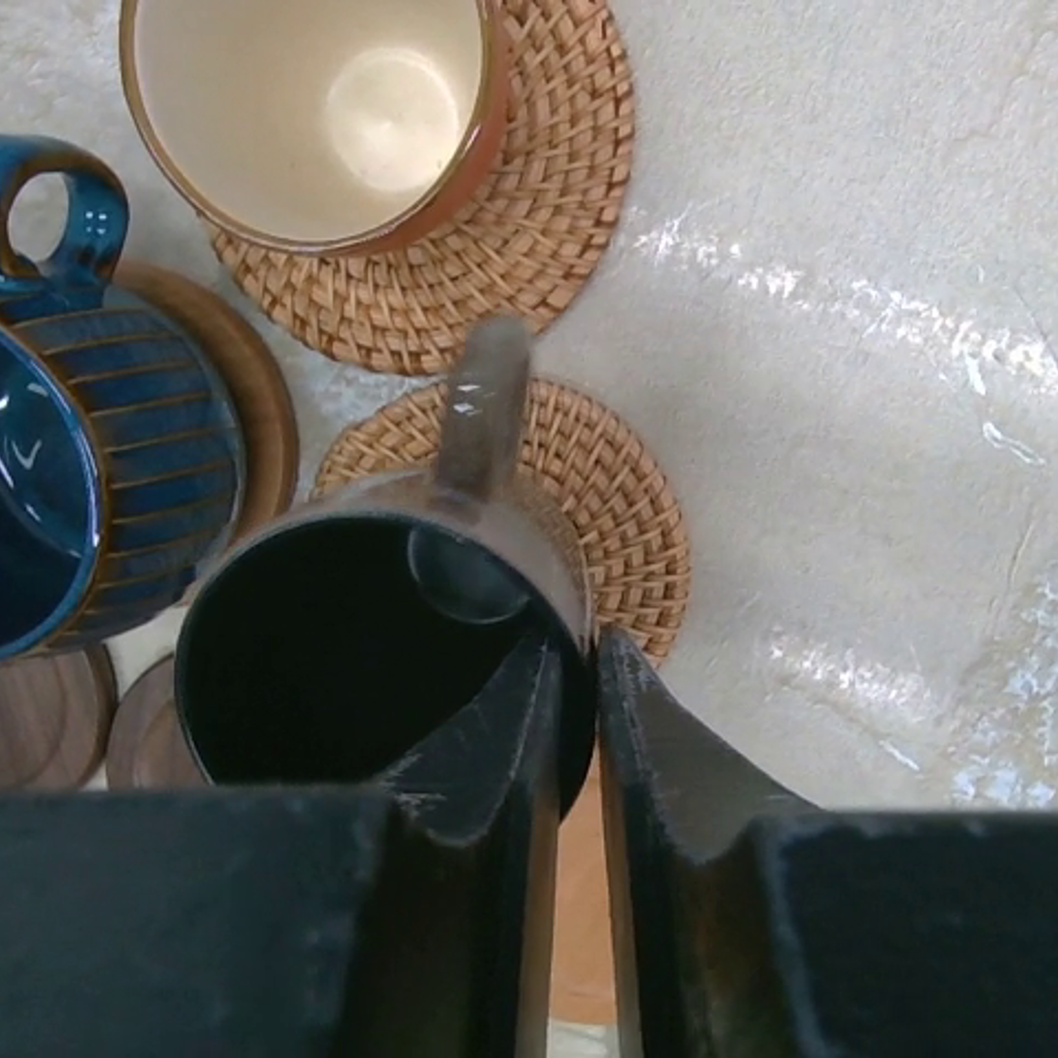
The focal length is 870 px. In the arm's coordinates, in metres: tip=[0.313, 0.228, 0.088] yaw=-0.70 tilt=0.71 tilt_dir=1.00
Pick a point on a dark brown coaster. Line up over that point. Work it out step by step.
Dark brown coaster: at (20, 726)
Spot straight below the gripper: (612, 566)
Offset right in the image: about -0.168 m
Offset up in the image: about -0.050 m
Image right, in the arm's axes = (cos(yaw), sin(yaw)) = (cos(-0.70), sin(-0.70)) = (0.765, -0.644)
Image up, in the arm's axes = (-sin(yaw), cos(yaw)) = (0.644, 0.765)
Move = offset right * image right + offset up * image up = -0.168 * (0.765, -0.644) + (-0.050) * (0.644, 0.765) = (-0.161, 0.070) m
Goal = tip + move = (0.313, 0.228) + (-0.161, 0.070) = (0.152, 0.298) m
Length of the move = sqrt((-0.161)^2 + 0.070^2) = 0.176 m
Lined up to begin with (within 0.02 m)? 0.176 >= 0.02, so no
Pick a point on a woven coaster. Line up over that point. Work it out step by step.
Woven coaster: at (523, 243)
Spot straight below the gripper: (612, 566)
Offset right in the image: about -0.021 m
Offset up in the image: about 0.076 m
Image right, in the arm's axes = (cos(yaw), sin(yaw)) = (cos(-0.70), sin(-0.70)) = (0.765, -0.644)
Image up, in the arm's axes = (-sin(yaw), cos(yaw)) = (0.644, 0.765)
Move = offset right * image right + offset up * image up = -0.021 * (0.765, -0.644) + 0.076 * (0.644, 0.765) = (0.033, 0.072) m
Goal = tip + move = (0.313, 0.228) + (0.033, 0.072) = (0.346, 0.300) m
Length of the move = sqrt(0.033^2 + 0.072^2) = 0.079 m
Lined up to begin with (within 0.02 m)? 0.079 >= 0.02, so no
